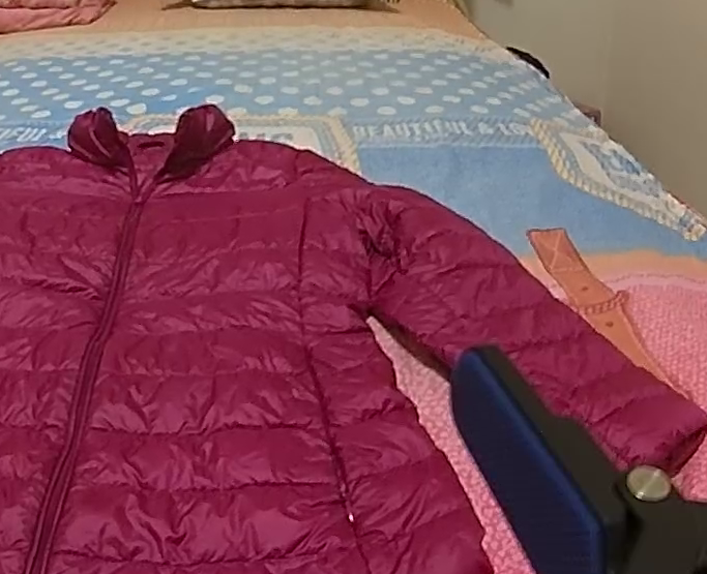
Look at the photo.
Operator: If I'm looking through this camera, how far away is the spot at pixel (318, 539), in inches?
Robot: About 11.5 inches.
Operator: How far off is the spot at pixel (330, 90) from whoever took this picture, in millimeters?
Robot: I'd estimate 934 millimeters.
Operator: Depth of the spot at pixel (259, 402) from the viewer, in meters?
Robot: 0.367 meters, roughly.
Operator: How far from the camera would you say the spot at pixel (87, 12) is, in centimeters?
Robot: It's 135.0 centimeters away.
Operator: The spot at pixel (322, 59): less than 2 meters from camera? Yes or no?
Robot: Yes.
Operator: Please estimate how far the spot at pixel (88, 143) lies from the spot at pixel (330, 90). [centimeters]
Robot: Straight line: 42.5 centimeters.
